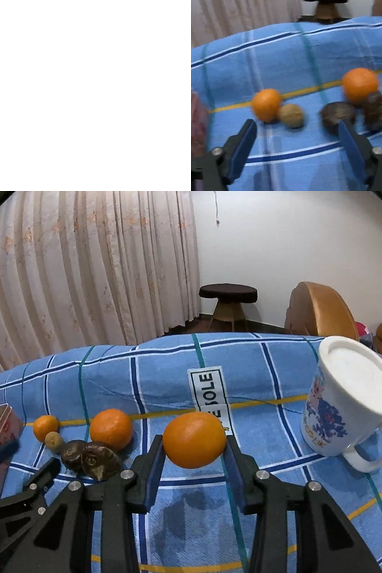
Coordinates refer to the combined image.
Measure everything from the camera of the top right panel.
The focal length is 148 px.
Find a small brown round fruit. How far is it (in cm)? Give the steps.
Pixel: (290, 115)
Endpoints: (279, 116), (304, 116)
Apparent size = 304 - 279 = 25 px
True size ≈ 2.7 cm
Depth = focal length × true size / apparent size = 148 × 2.7 / 25 = 16.0 cm
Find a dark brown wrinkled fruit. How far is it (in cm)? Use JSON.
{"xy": [336, 113], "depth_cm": 13.6}
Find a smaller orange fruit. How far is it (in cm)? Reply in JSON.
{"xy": [266, 104], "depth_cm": 15.3}
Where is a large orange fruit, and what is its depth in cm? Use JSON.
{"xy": [359, 85], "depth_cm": 15.1}
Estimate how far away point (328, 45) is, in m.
0.185
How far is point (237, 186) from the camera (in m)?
0.111
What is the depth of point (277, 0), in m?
1.643
